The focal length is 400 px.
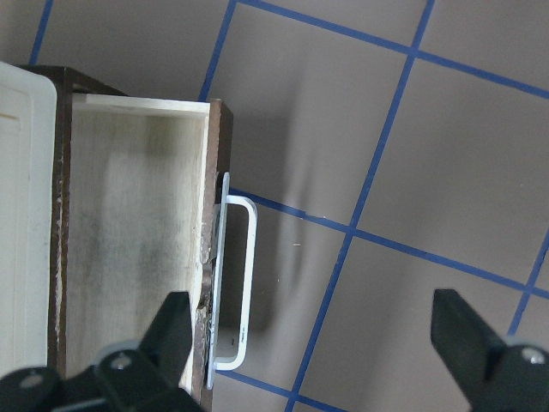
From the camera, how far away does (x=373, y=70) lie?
1.644 feet

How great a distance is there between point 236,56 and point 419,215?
0.309 meters

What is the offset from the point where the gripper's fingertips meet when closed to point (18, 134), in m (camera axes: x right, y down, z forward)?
(-0.199, -0.089, 0.126)

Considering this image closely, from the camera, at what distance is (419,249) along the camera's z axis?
1.690 ft

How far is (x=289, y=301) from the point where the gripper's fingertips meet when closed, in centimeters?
38.5

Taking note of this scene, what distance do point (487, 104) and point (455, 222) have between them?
15.1 centimetres

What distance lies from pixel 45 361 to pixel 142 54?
0.376m

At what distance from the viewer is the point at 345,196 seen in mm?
516

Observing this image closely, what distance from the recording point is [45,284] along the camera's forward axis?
0.328m

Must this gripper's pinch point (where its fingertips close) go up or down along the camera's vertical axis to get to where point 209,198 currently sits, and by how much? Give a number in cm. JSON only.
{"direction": "up", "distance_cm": 4.4}

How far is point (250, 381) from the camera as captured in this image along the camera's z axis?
547 mm

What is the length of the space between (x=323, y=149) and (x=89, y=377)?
0.440 metres

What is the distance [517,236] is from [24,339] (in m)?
0.533

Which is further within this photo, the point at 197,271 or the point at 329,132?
the point at 329,132

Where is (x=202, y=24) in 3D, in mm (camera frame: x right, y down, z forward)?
(-100, -230, 511)

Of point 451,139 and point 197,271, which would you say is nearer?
point 197,271

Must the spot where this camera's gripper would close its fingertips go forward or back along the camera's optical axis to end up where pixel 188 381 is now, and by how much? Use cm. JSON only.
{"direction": "forward", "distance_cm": 19.9}

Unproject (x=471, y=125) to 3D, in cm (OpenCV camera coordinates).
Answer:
(23.5, -9.8, 49.7)

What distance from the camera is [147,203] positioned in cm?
40.8

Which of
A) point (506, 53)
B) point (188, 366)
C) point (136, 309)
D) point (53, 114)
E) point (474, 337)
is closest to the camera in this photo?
point (474, 337)

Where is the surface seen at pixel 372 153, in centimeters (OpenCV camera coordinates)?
(11.6, -6.5, 50.9)

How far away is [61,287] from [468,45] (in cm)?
51.4

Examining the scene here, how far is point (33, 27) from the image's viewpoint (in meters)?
0.527

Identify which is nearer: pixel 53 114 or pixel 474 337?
pixel 474 337

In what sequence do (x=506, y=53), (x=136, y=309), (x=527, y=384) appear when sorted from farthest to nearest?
(x=506, y=53) > (x=136, y=309) > (x=527, y=384)

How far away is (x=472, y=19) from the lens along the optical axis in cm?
48.9

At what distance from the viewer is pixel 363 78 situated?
0.503m
